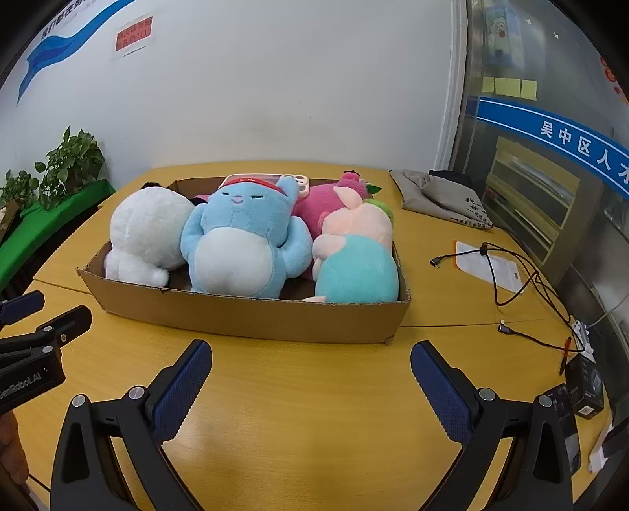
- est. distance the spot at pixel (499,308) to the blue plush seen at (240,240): 44.0 centimeters.
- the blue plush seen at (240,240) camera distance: 26.4 centimeters.
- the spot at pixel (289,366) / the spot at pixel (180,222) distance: 23.3 centimeters.
